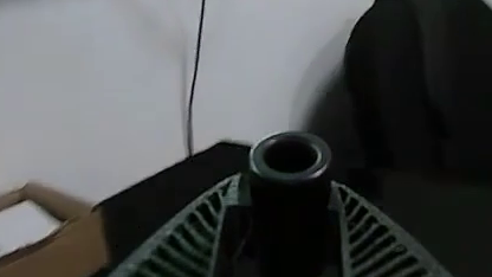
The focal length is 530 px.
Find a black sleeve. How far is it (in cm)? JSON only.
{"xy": [286, 223], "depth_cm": 12.1}
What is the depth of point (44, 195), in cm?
48.8
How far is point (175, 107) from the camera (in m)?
0.652
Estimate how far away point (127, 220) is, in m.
0.511
